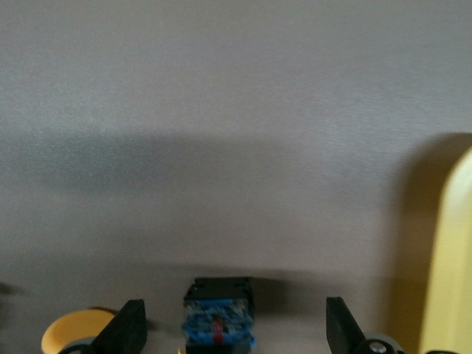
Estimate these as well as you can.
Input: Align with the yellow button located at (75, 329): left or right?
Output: left
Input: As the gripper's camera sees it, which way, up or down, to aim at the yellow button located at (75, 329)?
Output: down
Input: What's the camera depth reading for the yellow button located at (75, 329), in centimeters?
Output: 16.8
